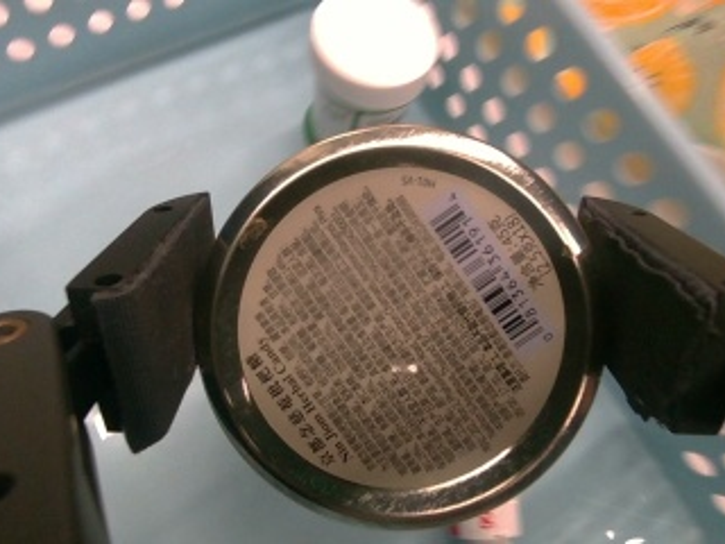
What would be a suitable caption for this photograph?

A gripper presents the printed label of a round tin above a light blue perforated basket.

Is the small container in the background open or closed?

The small container is closed with its cap in place.

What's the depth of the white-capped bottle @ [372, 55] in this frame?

0.150 metres

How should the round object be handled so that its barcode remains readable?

It should be held by its metallic sides so that nothing covers the printed label.

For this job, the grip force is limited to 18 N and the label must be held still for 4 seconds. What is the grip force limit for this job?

The grip force limit is 18 N.

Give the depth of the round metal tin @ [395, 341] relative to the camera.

0.073 metres

